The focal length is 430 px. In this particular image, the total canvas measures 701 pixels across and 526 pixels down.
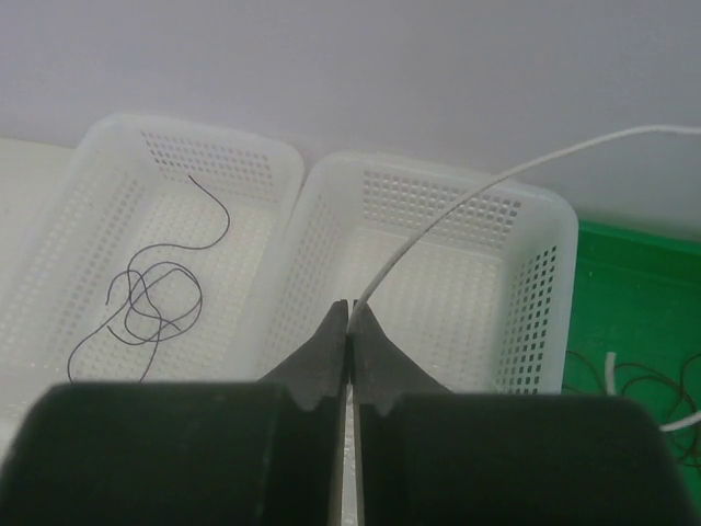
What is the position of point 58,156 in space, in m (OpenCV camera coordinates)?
(-0.422, -0.162, 0.609)

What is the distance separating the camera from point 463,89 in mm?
344

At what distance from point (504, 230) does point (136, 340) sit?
43.3cm

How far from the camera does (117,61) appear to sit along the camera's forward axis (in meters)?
0.416

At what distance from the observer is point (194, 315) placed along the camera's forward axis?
1.628 ft

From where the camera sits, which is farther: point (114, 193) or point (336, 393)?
point (114, 193)

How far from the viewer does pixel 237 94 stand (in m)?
0.417

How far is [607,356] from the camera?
448 millimetres

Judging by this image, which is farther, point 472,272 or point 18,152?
point 18,152

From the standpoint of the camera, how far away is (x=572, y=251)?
0.385 metres

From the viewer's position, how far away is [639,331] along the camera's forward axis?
454mm

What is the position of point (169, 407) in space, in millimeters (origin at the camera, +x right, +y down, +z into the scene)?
(-14, 11, 34)

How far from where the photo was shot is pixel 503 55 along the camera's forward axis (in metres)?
0.307

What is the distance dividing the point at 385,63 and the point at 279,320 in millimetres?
245

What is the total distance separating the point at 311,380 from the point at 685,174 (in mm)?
427

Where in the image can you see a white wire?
(492, 182)

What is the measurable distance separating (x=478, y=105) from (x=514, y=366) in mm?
242

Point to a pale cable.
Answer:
(410,242)

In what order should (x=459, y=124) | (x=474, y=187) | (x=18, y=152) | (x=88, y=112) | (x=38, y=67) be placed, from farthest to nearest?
1. (x=18, y=152)
2. (x=88, y=112)
3. (x=38, y=67)
4. (x=474, y=187)
5. (x=459, y=124)
